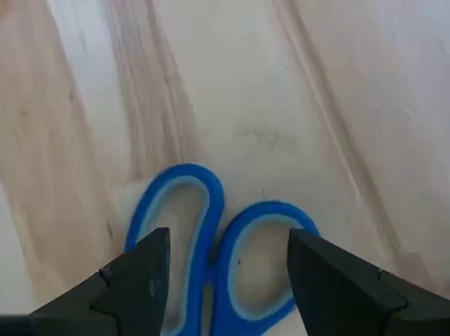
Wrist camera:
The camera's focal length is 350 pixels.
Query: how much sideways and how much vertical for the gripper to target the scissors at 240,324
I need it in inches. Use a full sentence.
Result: Aiming the tool tip at the scissors at 240,324 without moving forward requires 0.1 inches right and 1.5 inches down.
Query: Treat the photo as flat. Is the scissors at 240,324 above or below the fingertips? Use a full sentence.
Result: In the photo, the scissors at 240,324 is below the fingertips.
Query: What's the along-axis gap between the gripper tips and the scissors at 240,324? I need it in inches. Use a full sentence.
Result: Along where the gripper points, the separation between its tips and the scissors at 240,324 is 0.3 inches.
